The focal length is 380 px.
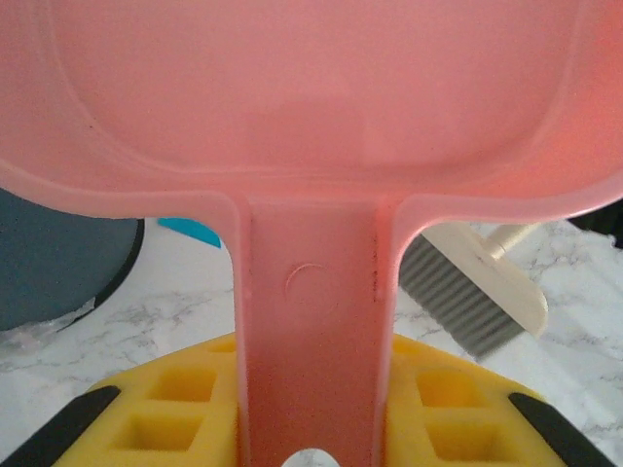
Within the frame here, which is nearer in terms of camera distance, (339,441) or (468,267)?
(339,441)

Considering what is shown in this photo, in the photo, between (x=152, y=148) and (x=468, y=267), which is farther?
(x=468, y=267)

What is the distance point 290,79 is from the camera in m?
0.09

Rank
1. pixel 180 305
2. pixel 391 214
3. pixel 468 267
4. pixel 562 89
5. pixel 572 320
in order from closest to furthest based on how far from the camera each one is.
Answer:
pixel 391 214, pixel 562 89, pixel 468 267, pixel 180 305, pixel 572 320

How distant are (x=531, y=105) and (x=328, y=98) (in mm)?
48

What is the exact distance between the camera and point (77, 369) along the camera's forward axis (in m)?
0.34

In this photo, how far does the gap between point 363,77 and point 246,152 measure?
3.4 cm

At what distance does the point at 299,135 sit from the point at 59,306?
320 mm

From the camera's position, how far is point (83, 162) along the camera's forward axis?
0.08m

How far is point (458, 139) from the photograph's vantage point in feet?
0.30

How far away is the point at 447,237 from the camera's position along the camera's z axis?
0.34m

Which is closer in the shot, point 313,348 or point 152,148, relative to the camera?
point 313,348

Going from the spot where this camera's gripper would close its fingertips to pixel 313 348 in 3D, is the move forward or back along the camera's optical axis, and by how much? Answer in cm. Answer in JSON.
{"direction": "back", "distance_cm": 3.1}

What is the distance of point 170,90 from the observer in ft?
0.30

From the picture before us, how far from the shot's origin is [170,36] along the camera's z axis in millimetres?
90

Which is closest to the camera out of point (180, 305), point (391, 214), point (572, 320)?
point (391, 214)

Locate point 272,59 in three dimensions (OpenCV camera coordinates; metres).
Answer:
(-0.009, -0.041, 0.091)

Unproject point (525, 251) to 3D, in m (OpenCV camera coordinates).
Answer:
(0.300, 0.027, 0.527)

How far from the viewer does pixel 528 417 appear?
0.06m

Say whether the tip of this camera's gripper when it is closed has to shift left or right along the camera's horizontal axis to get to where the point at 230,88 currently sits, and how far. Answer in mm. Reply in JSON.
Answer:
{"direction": "left", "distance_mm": 20}

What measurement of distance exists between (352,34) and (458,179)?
42 mm

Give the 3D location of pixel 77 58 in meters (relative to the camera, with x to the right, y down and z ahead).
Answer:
(-0.055, -0.041, 0.090)

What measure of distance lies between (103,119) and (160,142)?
1.5cm

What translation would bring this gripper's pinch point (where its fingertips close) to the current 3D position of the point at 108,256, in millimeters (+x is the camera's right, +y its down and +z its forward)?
(-182, -8, 245)

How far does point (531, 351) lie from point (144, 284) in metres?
0.45

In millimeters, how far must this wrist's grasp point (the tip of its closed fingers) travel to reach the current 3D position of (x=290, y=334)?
35

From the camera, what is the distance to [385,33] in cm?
8.9
